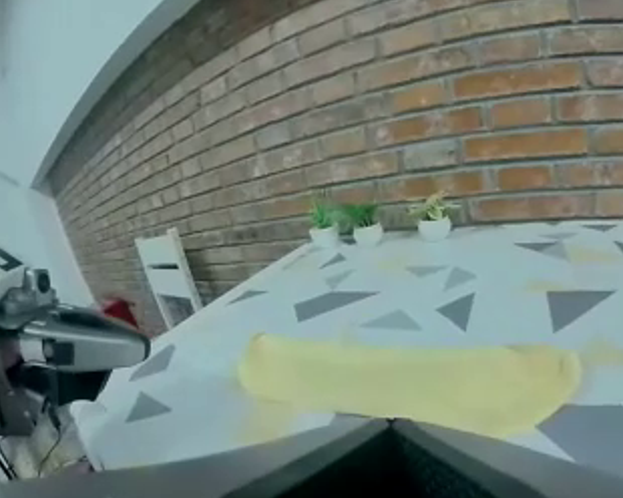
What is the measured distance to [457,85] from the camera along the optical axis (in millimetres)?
476

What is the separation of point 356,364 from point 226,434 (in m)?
0.131

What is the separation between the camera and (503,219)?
50.4 centimetres

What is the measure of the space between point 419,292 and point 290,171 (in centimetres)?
49.8

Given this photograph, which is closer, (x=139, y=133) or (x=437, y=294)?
(x=437, y=294)

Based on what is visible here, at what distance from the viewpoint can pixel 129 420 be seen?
0.287 meters

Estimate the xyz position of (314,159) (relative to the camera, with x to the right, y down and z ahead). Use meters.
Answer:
(0.003, -0.208, 0.705)

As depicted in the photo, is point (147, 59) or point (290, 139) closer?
point (290, 139)

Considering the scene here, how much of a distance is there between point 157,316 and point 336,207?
1294mm

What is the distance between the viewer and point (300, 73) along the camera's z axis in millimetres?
650

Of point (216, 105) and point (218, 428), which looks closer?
point (218, 428)

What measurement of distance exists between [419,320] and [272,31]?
716 millimetres

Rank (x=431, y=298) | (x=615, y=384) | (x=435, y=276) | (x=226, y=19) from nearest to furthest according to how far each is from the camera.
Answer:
(x=615, y=384), (x=431, y=298), (x=435, y=276), (x=226, y=19)

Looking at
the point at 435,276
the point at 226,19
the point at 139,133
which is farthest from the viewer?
the point at 139,133

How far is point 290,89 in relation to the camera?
0.678m

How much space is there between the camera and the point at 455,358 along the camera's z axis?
0.731 feet

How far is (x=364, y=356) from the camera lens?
0.275 m

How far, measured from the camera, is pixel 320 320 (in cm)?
37.7

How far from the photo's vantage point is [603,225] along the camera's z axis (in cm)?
36.7

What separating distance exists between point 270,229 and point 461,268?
0.577 meters

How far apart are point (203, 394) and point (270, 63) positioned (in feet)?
2.296

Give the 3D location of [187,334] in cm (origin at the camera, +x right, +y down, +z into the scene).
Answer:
(-19.0, 12.5, 45.3)

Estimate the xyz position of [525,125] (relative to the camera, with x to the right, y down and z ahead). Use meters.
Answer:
(0.362, -0.231, 0.427)
